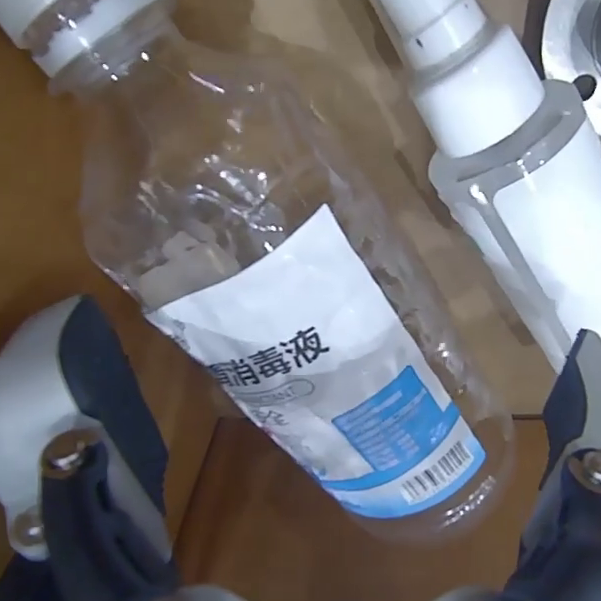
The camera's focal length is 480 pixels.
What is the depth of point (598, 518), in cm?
7.7
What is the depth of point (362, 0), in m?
0.118
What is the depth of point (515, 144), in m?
0.117
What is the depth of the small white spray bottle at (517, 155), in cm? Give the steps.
Real size ≈ 4.0 cm
Edge pixels: (438, 192), (589, 123)
Size in pixels = sqrt((589 - 438)^2 + (192 - 123)^2) = 166 px
Distance from the camera = focal length * real size / size in pixels = 480 * 4.0 / 166 = 11.6 cm
